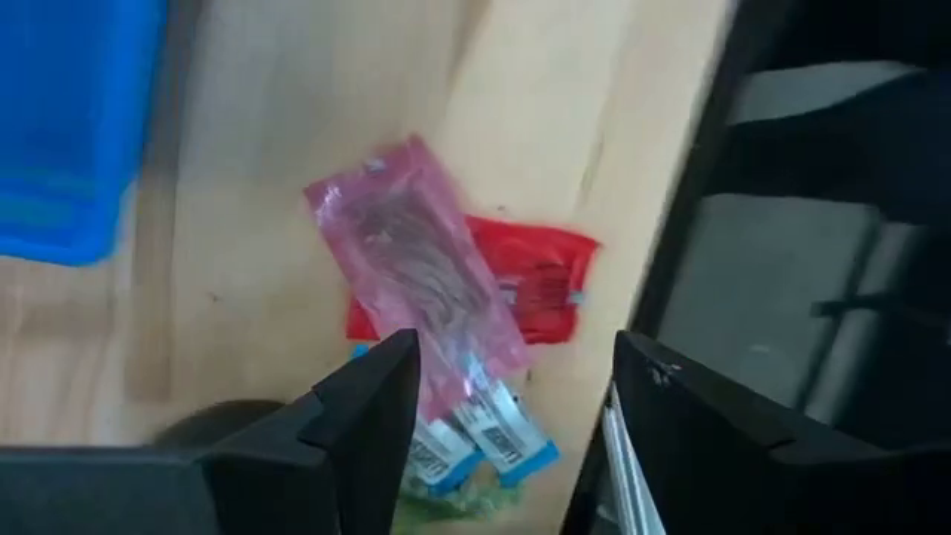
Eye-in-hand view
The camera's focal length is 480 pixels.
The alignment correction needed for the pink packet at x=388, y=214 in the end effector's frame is 4.8 centimeters to the left and 0.9 centimeters up.
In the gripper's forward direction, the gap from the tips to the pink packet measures 10.0 centimeters.
